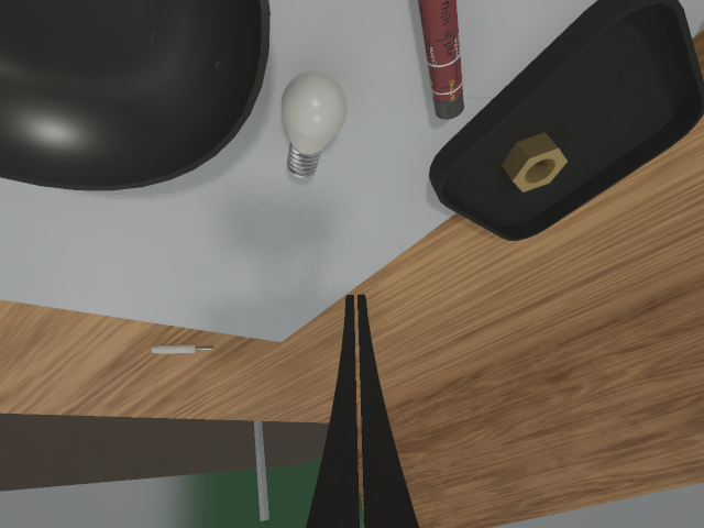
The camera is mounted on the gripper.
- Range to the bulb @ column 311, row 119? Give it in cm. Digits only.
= 16.3
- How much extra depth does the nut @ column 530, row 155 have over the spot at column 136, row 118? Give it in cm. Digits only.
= 6.7
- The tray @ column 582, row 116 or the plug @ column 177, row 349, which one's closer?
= tray
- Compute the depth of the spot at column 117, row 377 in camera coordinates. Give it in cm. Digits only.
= 39.7
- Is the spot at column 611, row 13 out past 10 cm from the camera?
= Yes
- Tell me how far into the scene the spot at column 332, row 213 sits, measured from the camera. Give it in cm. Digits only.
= 26.1
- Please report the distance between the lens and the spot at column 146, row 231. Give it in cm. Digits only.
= 23.6
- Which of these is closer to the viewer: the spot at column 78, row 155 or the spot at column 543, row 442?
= spot at column 78, row 155
